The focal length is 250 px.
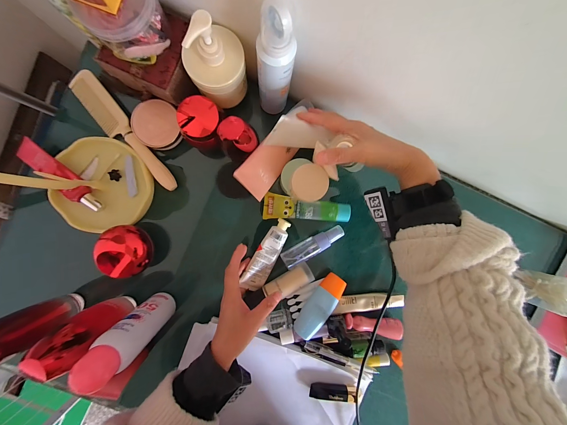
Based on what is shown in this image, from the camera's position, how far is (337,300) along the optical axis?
0.39 metres

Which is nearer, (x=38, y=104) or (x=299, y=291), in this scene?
(x=299, y=291)

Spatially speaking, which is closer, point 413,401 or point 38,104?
point 413,401

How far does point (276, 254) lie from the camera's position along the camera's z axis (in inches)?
15.74

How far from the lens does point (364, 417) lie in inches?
17.12

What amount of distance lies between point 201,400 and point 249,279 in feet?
0.53

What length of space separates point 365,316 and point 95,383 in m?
0.36

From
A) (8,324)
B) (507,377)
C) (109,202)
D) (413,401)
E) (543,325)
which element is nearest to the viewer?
(507,377)

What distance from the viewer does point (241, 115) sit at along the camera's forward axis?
0.48 m

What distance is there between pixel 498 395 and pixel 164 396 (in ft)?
1.10

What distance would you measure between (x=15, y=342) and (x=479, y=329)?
48.0 centimetres

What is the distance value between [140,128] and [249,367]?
0.42 meters

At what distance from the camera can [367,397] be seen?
43.7 centimetres

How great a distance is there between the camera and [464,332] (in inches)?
9.02

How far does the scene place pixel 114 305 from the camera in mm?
347

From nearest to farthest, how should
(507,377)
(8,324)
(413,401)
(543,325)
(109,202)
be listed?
(507,377) → (413,401) → (8,324) → (109,202) → (543,325)

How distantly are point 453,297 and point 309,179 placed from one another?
200mm

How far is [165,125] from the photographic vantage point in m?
0.38

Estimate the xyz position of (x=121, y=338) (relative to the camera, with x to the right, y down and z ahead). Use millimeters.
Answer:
(-179, 139, 270)

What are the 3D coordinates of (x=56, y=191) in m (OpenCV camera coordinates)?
(-0.351, -0.032, 0.379)

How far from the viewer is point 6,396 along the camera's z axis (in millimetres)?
802

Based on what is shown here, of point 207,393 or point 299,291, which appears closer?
point 207,393

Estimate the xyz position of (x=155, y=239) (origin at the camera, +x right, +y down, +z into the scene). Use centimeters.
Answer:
(-22.1, 4.7, 42.4)
